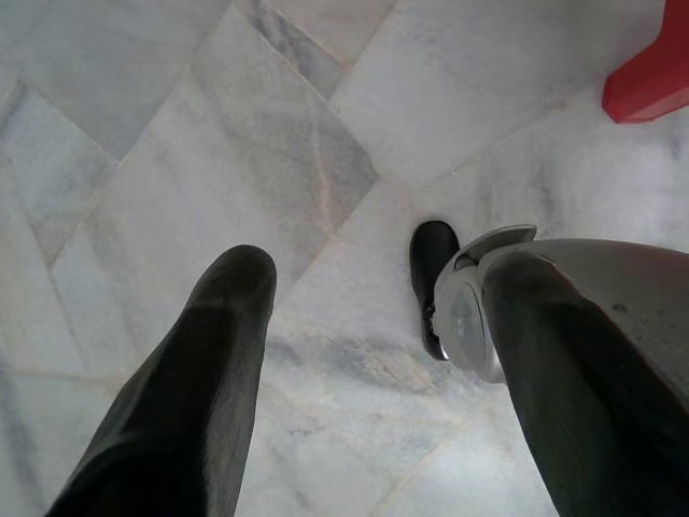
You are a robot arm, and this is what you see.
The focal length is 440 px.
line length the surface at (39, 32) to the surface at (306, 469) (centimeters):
79.0
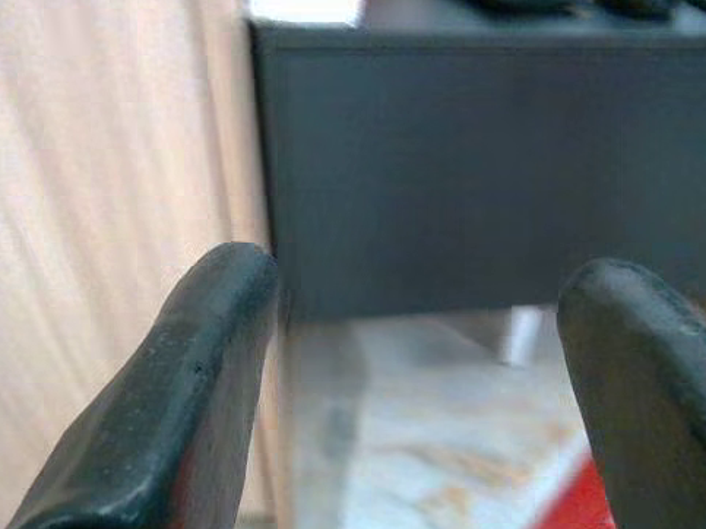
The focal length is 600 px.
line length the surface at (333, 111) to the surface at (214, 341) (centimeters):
51.0
